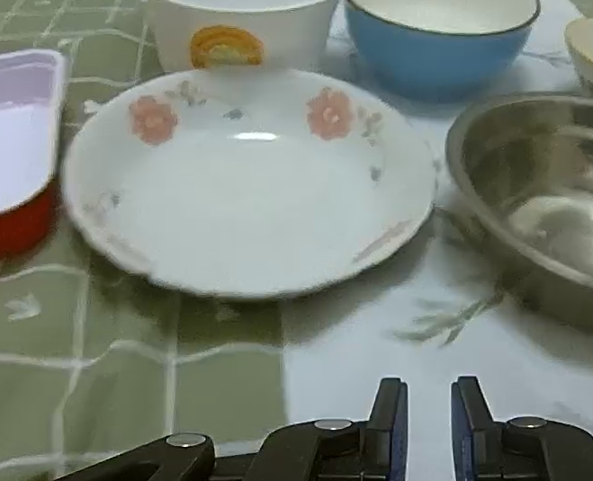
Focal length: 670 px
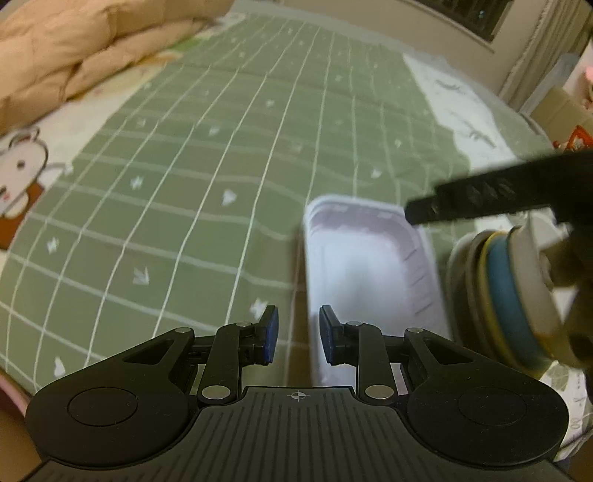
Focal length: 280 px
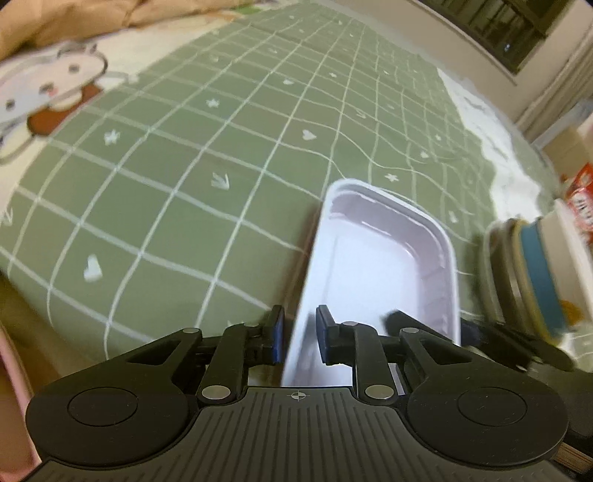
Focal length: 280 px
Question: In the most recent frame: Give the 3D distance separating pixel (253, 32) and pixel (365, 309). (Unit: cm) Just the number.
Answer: 46.5

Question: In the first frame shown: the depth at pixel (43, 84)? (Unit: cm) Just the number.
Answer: 41.6

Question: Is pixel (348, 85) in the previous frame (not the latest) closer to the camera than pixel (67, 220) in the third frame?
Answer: No.

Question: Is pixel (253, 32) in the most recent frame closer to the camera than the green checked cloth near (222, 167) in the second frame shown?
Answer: No.

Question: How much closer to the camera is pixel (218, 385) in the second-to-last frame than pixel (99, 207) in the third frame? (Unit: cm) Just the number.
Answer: 8.6

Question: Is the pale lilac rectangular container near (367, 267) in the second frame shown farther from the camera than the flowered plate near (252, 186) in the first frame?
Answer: No.

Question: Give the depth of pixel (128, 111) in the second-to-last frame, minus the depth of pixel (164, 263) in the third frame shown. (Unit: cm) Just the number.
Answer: 14.2

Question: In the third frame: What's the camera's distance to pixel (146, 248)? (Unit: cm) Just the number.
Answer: 15.1

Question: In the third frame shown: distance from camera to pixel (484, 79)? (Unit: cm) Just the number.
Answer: 147.3

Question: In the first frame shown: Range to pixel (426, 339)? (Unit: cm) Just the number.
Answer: 27.6

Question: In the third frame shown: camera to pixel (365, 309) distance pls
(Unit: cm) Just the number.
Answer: 18.2

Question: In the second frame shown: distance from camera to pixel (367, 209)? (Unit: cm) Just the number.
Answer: 23.6

